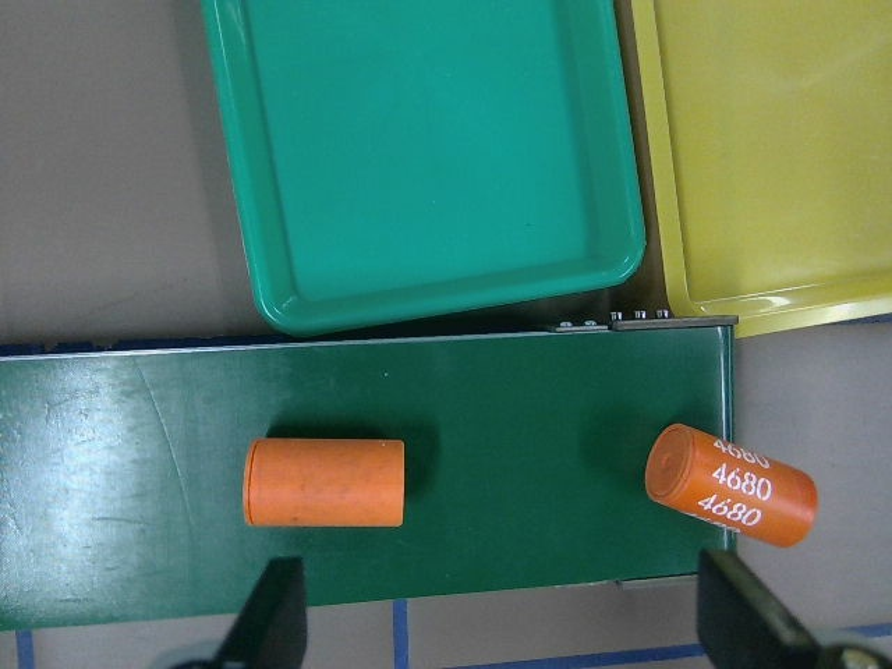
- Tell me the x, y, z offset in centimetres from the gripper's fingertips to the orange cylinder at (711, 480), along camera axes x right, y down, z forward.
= (12.9, 2.0, 18.7)
